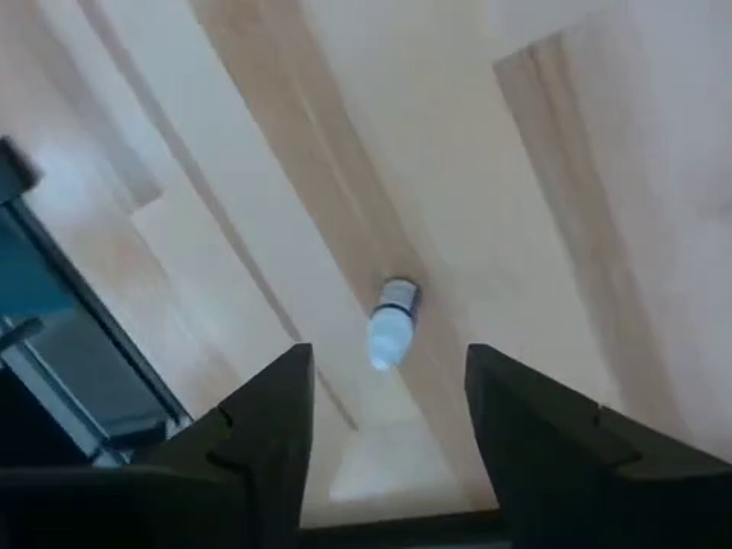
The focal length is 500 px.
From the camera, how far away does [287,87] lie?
191mm

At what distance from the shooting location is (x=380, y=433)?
0.271 m

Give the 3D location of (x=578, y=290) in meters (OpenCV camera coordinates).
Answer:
(0.086, 0.007, 0.205)

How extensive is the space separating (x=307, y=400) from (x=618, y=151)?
14.6 centimetres

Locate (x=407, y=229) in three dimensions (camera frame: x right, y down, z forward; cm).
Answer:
(1.7, -1.9, 20.8)

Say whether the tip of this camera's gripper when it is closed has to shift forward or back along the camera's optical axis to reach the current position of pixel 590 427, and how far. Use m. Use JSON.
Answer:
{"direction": "back", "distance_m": 0.040}

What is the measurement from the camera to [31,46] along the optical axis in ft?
0.675

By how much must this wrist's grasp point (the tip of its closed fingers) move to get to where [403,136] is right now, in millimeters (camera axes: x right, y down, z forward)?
(9, -72, 80)

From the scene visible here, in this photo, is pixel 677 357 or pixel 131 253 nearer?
pixel 677 357

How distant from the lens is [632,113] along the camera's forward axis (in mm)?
170

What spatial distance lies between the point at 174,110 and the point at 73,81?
1.93 inches

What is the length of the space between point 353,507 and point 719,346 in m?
0.217

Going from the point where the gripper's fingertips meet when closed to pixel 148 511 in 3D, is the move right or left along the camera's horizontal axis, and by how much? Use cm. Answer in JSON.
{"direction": "left", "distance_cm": 2.2}

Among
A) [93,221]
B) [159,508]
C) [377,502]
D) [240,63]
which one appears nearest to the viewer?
[159,508]

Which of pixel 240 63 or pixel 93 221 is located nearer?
pixel 240 63

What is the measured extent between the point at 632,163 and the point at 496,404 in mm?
128

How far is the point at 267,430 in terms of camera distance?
2.68 inches

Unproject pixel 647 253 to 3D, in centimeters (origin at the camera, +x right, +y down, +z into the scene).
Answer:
(10.6, -0.8, 19.1)

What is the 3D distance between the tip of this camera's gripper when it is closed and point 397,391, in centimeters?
15.0

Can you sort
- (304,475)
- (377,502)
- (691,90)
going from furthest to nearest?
(377,502) > (691,90) > (304,475)

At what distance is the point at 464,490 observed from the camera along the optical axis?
277 mm

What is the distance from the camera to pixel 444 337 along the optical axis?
23.0 cm

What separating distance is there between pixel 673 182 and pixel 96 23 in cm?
22.8

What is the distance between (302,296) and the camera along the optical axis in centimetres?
23.8

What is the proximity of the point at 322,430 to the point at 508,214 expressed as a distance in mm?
162

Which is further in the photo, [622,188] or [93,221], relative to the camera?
[93,221]

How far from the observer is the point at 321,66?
18.4 cm
